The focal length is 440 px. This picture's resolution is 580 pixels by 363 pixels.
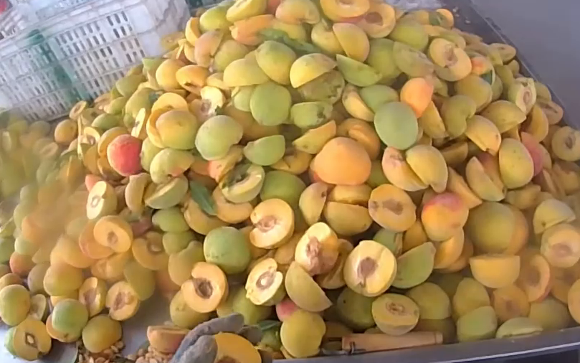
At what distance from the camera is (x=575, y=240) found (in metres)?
0.48

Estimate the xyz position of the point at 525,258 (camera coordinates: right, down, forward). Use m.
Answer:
(0.314, 0.082, 0.519)

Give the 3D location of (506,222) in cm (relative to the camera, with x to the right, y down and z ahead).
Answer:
(27.5, 3.7, 51.1)

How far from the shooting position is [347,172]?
54.0 centimetres

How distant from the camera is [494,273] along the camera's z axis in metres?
0.48

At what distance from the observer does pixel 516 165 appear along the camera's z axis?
21.17 inches

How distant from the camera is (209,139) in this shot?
563mm

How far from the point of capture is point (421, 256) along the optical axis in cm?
49.0

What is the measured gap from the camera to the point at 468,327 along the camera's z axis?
17.92 inches

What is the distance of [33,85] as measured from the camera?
98.3 cm

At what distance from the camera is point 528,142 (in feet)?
1.96

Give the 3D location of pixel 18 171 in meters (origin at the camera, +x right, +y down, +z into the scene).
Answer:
(-0.614, -0.052, 0.881)
